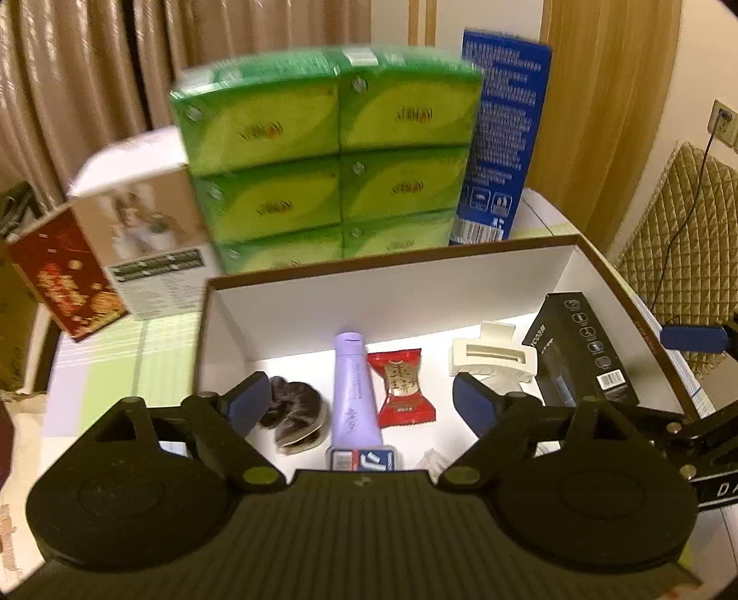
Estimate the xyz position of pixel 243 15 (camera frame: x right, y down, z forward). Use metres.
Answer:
(-0.384, -0.894, 0.785)

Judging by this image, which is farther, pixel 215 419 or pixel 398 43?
pixel 398 43

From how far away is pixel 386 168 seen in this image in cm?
30.5

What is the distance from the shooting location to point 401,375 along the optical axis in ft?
0.95

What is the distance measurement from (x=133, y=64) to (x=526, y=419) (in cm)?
129.5

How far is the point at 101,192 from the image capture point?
230 millimetres

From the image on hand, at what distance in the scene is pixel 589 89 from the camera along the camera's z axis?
437 mm

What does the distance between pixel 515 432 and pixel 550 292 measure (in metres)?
0.31

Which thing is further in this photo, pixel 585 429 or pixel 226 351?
pixel 226 351

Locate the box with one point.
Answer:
[392, 273]

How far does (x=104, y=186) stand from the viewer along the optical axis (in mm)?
230

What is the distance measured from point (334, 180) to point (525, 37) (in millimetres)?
427

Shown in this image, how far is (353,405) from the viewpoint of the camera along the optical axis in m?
0.28

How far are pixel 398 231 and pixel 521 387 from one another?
8.15 inches

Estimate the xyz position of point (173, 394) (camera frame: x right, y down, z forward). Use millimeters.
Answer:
(-189, 100, 295)

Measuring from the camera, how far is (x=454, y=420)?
28.4 cm

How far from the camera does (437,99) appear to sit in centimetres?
26.0
